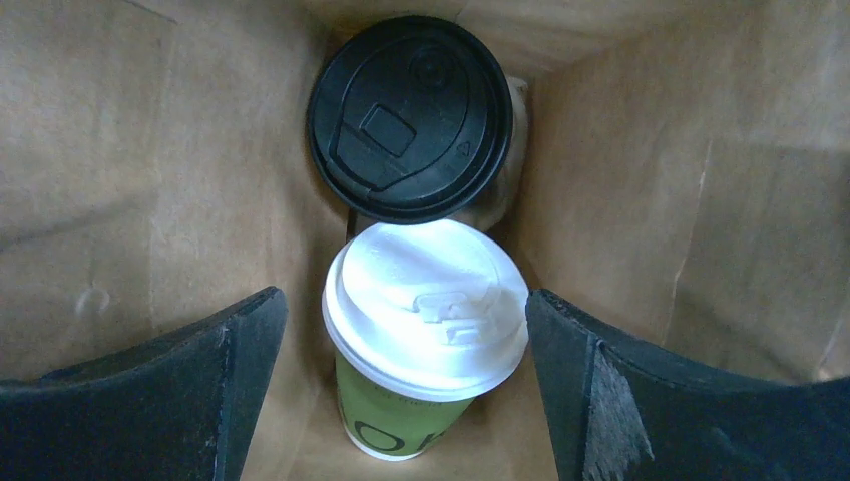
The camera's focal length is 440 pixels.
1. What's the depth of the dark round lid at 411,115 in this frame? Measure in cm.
16.9 cm, roughly.
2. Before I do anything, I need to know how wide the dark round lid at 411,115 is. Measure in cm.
My estimate is 8.1 cm.
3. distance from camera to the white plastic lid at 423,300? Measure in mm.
163 mm from the camera.
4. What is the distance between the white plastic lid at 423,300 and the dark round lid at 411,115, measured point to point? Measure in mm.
Around 71 mm.
